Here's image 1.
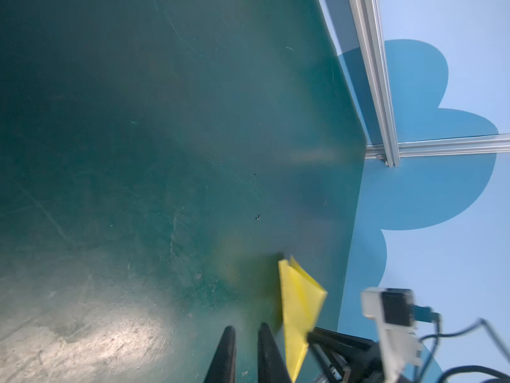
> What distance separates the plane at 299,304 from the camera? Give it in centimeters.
Approximately 34.1 cm
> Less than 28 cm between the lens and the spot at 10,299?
Yes
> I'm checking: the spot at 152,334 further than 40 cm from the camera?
No
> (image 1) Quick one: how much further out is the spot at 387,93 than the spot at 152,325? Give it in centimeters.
Approximately 33.1 cm
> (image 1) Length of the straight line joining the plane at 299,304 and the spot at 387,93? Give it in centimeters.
Approximately 48.8 cm
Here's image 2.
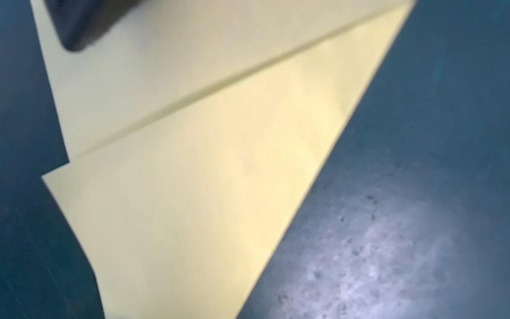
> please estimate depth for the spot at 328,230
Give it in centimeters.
Approximately 11.6 cm
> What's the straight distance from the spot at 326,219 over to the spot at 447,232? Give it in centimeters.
Approximately 3.7 cm
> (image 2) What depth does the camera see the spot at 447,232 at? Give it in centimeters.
Approximately 12.0 cm
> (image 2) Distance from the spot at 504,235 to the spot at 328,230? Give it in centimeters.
Approximately 5.2 cm
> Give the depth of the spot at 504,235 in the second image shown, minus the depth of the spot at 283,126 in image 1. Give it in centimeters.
-21.8 cm
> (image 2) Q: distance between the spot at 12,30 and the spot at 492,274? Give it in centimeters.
Approximately 18.3 cm
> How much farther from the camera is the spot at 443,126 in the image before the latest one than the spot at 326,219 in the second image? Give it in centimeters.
54.1 cm
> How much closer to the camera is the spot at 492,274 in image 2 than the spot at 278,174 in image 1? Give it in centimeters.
21.4 cm
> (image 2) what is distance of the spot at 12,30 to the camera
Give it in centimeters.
Approximately 10.5 cm
